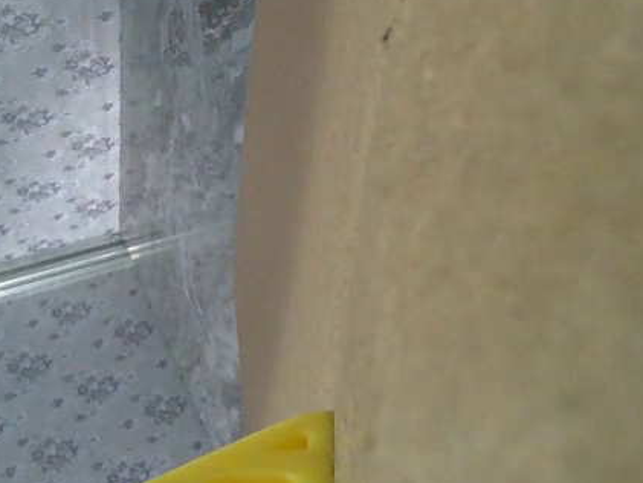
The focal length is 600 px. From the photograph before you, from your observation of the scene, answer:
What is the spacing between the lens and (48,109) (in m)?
0.630

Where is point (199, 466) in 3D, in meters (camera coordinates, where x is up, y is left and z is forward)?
(-0.027, 0.015, 0.074)

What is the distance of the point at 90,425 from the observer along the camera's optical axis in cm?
72.3

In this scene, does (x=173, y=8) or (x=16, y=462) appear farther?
(x=16, y=462)

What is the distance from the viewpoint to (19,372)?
740 mm

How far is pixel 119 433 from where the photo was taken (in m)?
0.725

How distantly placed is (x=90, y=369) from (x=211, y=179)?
403 mm

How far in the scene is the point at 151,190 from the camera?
2.127 ft

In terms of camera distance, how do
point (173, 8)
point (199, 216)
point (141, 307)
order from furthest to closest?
point (141, 307) > point (199, 216) > point (173, 8)

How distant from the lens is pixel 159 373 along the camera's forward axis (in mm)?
780

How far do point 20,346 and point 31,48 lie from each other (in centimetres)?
38.3

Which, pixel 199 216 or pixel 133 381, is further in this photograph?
pixel 133 381

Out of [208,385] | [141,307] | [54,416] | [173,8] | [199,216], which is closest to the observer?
[173,8]

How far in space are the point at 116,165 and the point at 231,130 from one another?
37.7 centimetres

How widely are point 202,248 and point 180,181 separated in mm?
65

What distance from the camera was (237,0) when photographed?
36.3 cm

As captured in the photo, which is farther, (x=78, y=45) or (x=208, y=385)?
(x=208, y=385)

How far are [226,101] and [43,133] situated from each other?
0.334 metres

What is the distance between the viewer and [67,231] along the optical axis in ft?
2.624

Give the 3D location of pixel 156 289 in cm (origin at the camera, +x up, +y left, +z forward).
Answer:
(-5.9, 20.4, 74.9)

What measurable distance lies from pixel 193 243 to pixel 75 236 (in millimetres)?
322

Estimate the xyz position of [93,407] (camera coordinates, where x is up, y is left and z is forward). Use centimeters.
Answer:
(-20.0, 27.5, 73.6)

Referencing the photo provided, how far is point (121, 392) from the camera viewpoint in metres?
0.754
